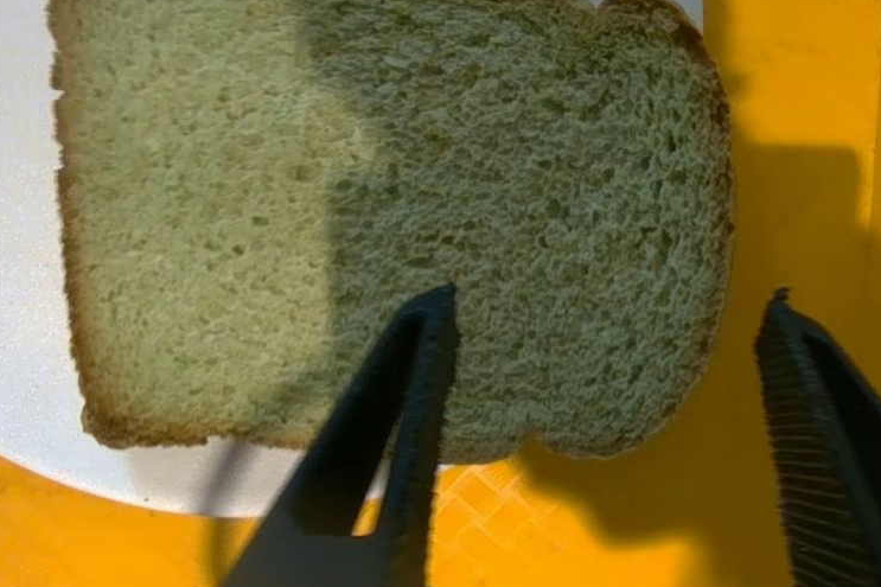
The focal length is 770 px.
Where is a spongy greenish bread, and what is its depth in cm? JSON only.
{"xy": [389, 202], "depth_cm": 14.9}
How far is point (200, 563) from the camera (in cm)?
20.3
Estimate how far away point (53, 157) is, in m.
0.162
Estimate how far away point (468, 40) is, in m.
0.142
